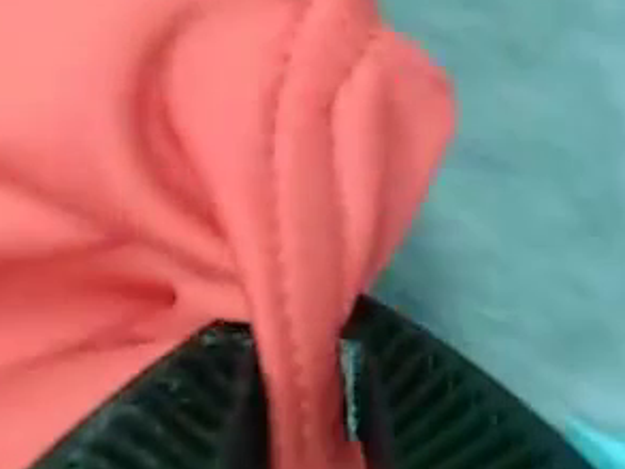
As for the point at (257, 348) and the point at (158, 450), the farther away is the point at (257, 348).
The image puts the point at (549, 365) at a depth of 20.3 centimeters.
Of the point at (103, 448) and the point at (515, 18), the one in front from the camera's view is the point at (103, 448).
